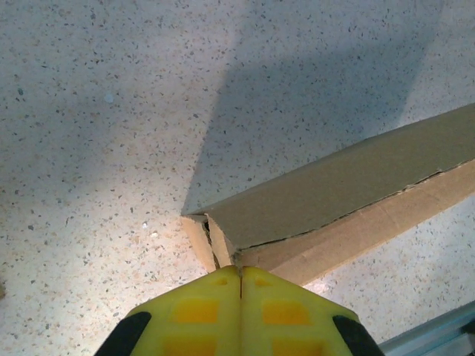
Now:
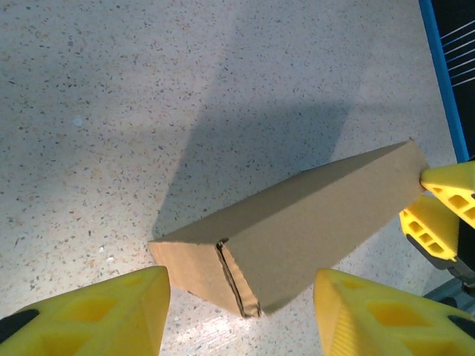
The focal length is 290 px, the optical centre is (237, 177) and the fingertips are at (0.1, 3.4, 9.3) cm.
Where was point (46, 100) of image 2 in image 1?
[77, 80]
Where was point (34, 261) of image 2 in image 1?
[84, 238]
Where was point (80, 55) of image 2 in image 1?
[104, 28]
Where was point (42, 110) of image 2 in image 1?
[74, 90]
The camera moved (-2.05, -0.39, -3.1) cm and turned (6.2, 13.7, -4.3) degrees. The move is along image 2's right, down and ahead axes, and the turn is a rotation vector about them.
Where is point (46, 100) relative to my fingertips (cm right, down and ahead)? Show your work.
Same point in image 1: (77, 80)
Lens distortion: small
Without the rotation = (77, 80) rotated by (-6.2, -13.7, 4.3) degrees = (-13, 84)
Shift in x = -13 - 46 = -59 px
Pixels from centre = -13 - 237 = -250 px
Depth = (focal length * move right - pixels from centre * move ahead) / shift = (290 * (-2.05) - (-250) * (-3.1)) / (-59) = (-594.5 - 775) / (-59) = -1369.5 / (-59) = 23.2 cm
Right of the camera ≈ -15.5 cm
Down from the camera ≈ -6.3 cm
From the fingertips = (right, down, depth) - fingertips = (-15.5, -6.3, 23.2) - (0.1, 3.4, 9.3) = (-15.6, -9.7, 13.9) cm
Would closing now pinch that exact spot? no
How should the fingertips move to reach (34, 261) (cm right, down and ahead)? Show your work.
Same point in image 1: (84, 238)
Lens distortion: small
Without the rotation = (84, 238) rotated by (-6.2, -13.7, 4.3) degrees = (-34, 269)
Shift in x = -34 - 34 = -68 px
Pixels from centre = -34 - 237 = -271 px
Depth = (focal length * move right - pixels from centre * move ahead) / shift = (290 * (-2.05) - (-271) * (-3.1)) / (-68) = (-594.5 - 840.1) / (-68) = -1434.6 / (-68) = 21.1 cm
Right of the camera ≈ -15.0 cm
Down from the camera ≈ 6.2 cm
From the fingertips = (right, down, depth) - fingertips = (-15.0, 6.2, 21.1) - (0.1, 3.4, 9.3) = (-15.1, 2.8, 11.8) cm
Would closing now pinch that exact spot? no
